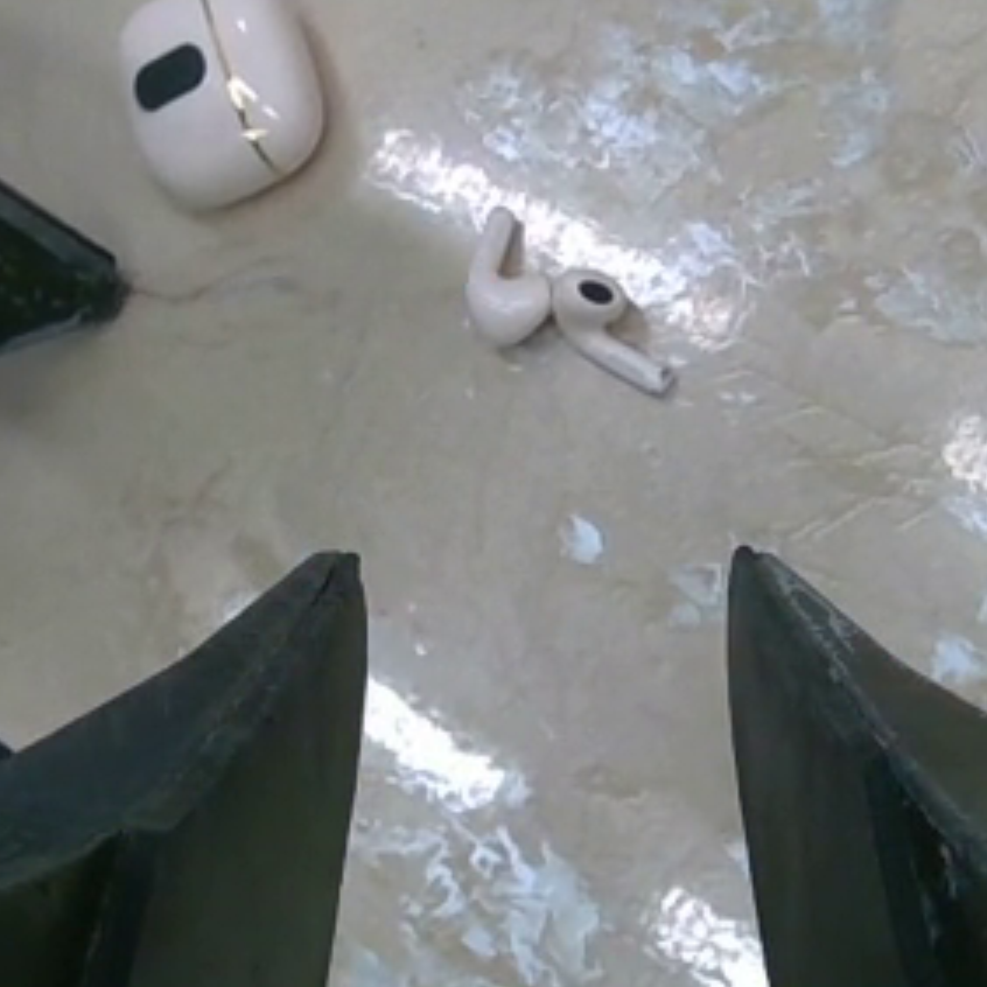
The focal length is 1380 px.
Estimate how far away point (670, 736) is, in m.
0.273
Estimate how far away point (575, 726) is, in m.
0.279
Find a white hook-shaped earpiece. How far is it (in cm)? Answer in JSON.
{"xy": [589, 306], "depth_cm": 28.0}
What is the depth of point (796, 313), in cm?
28.3
